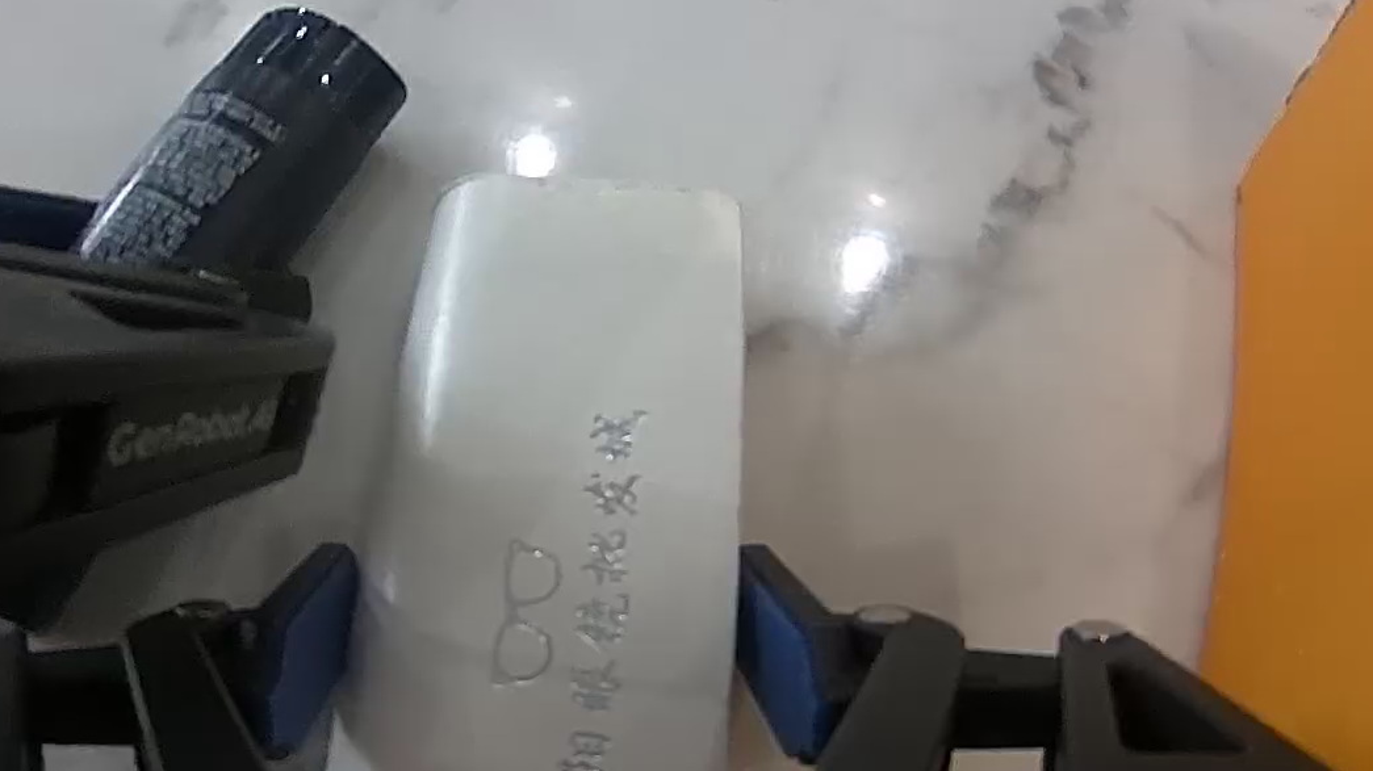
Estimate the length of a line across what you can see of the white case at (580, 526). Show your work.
True span ≈ 5.1 cm
Opposite edges: (379, 511), (736, 538)
Apparent span = √((736 − 379)² + (538 − 511)²) = 358 px
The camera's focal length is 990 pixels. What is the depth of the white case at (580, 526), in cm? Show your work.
Distance = focal length × true span / apparent span = 990 × 5.1 / 358 = 14.1 cm
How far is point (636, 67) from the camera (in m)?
0.227
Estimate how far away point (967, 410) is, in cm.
18.0
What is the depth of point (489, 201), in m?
0.160
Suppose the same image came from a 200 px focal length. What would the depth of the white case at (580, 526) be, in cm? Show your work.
Distance = focal length × true span / apparent span = 200 × 5.1 / 358 = 2.8 cm
